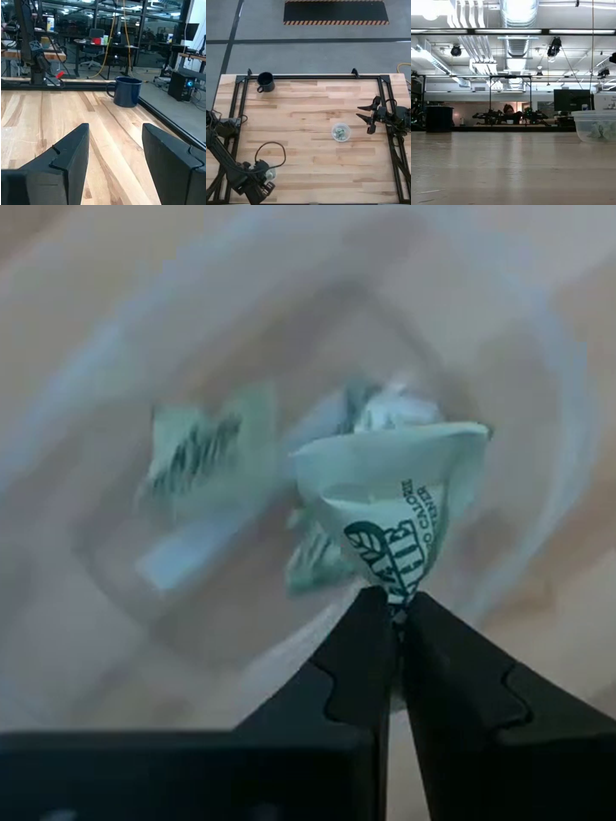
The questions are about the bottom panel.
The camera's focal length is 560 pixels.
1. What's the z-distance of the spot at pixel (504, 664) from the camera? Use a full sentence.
Measured from the camera, the spot at pixel (504, 664) is 7.2cm away.
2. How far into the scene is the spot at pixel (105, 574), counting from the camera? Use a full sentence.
The spot at pixel (105, 574) is at a depth of 18.7cm.
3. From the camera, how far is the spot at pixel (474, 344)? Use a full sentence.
Looking through the camera, the spot at pixel (474, 344) is about 16.4cm away.
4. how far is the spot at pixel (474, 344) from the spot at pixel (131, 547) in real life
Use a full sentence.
The direct distance between the spot at pixel (131, 547) and the spot at pixel (474, 344) works out to 12.7cm.
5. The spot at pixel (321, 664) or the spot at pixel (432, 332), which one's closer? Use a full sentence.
The nearer to the camera, of the spot at pixel (432, 332) and the spot at pixel (321, 664), is the spot at pixel (321, 664).
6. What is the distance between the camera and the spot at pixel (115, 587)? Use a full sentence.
The spot at pixel (115, 587) has a depth from the camera of 18.8cm.
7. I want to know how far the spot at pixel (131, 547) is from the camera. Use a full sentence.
The spot at pixel (131, 547) has a depth from the camera of 18.7cm.
